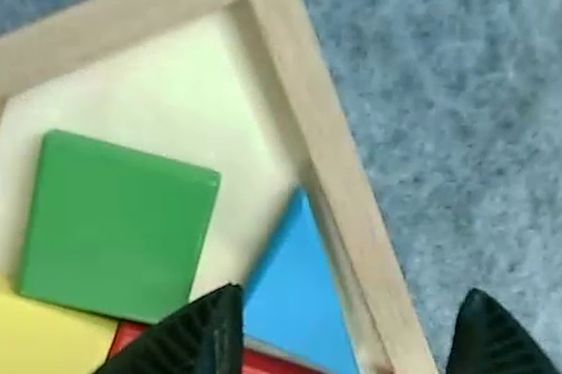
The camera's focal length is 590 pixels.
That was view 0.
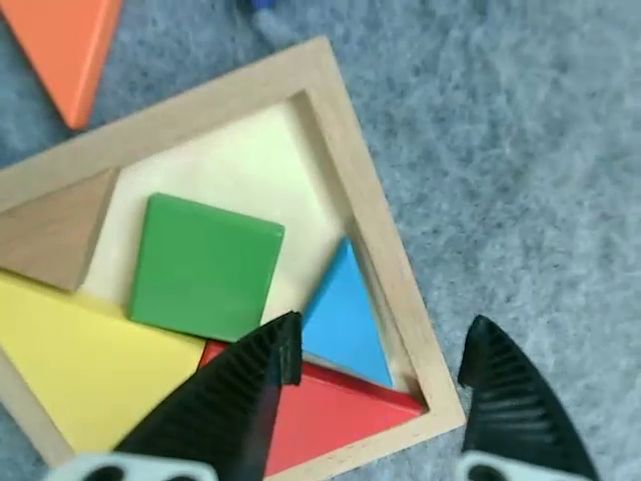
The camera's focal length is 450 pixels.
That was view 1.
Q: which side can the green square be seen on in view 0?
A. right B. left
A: B
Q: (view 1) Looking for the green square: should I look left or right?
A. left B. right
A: A
